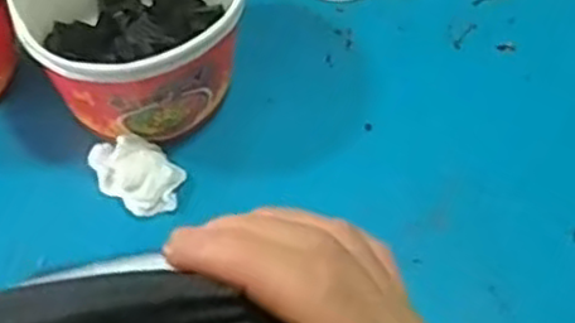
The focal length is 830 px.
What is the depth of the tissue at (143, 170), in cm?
43.5
